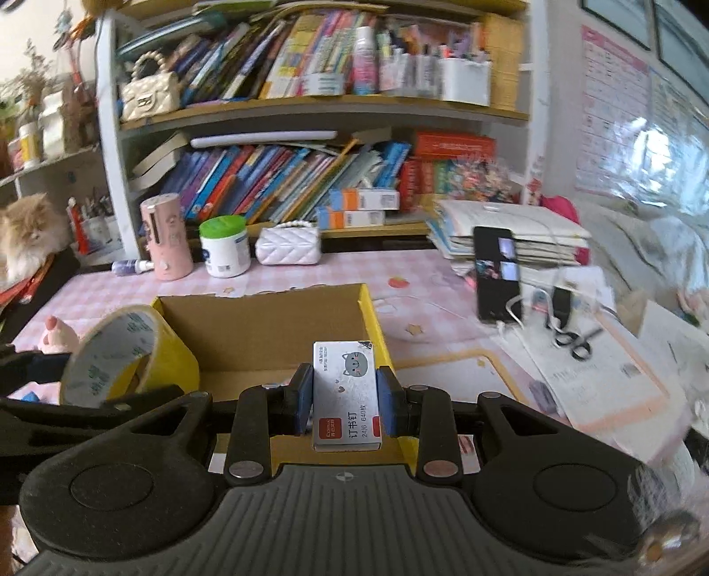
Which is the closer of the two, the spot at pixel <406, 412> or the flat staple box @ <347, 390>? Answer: The spot at pixel <406, 412>.
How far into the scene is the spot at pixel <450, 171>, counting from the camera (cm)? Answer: Around 71.3 cm.
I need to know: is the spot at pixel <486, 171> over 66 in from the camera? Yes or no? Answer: No.
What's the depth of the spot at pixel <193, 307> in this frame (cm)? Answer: Around 34.9 cm.
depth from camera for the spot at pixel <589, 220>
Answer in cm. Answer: Around 84.0 cm.
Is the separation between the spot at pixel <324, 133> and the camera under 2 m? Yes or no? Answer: Yes.
